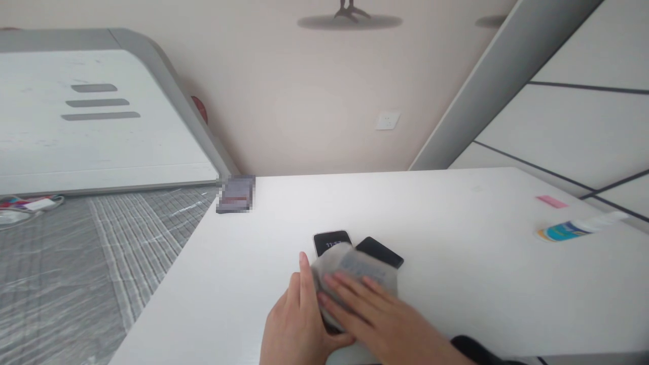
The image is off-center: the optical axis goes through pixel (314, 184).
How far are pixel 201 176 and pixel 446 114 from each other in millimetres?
1099

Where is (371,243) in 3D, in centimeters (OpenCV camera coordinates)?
(10.3, 14.1, 28.9)

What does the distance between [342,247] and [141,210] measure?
803 millimetres

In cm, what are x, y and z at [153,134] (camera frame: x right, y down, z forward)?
(-54.3, -22.6, 54.3)

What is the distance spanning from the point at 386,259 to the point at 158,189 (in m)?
0.950

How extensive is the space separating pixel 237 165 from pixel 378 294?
786 millimetres

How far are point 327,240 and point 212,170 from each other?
0.604 m

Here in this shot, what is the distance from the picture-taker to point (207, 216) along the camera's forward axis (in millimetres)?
377

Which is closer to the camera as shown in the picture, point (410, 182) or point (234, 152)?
point (410, 182)

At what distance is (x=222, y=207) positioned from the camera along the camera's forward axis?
15.05 inches

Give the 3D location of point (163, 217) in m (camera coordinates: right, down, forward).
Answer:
(-0.553, 0.160, 0.591)

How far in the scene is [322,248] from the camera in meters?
0.299

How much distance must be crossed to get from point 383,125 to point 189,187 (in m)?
0.969

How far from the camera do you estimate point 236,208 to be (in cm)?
38.1

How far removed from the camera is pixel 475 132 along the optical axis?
634 millimetres

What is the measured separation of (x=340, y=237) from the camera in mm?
310

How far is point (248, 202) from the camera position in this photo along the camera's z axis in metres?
0.397

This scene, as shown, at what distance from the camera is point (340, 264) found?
0.257 metres

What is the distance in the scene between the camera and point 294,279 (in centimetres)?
21.7
